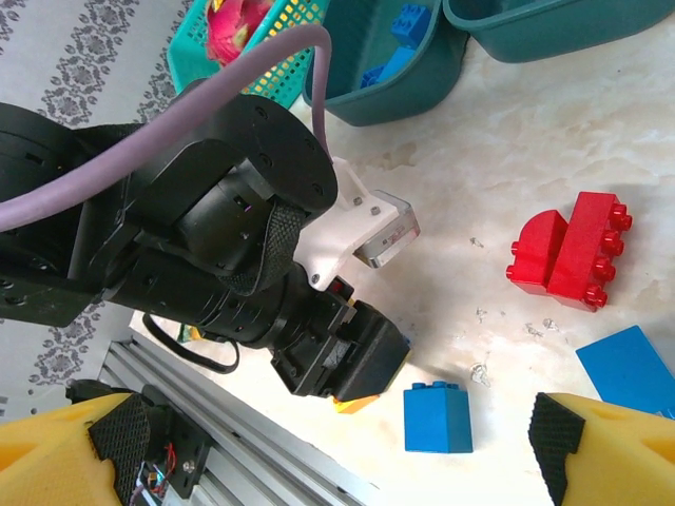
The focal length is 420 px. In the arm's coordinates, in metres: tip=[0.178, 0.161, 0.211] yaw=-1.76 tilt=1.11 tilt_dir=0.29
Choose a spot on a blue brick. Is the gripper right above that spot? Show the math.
Blue brick: at (437, 419)
Spot straight below the gripper: (590, 442)
Gap right in the image ≈ -0.075 m
Gap up in the image ≈ 0.015 m
Image right, in the arm's axes = (cos(yaw), sin(yaw)) = (cos(-1.76), sin(-1.76)) = (-0.188, -0.982)
Image up, in the arm's axes = (-sin(yaw), cos(yaw)) = (0.982, -0.188)
Move = gap right · image right + gap up · image up = -0.075 · (-0.188, -0.982) + 0.015 · (0.982, -0.188) = (0.029, 0.071) m
Goal = tip + move = (0.178, 0.161) + (0.029, 0.071) = (0.207, 0.232) m
Length of the move = √(0.029² + 0.071²) = 0.077 m
Lined up (within 0.02 m)? 0.077 ≥ 0.02, so no
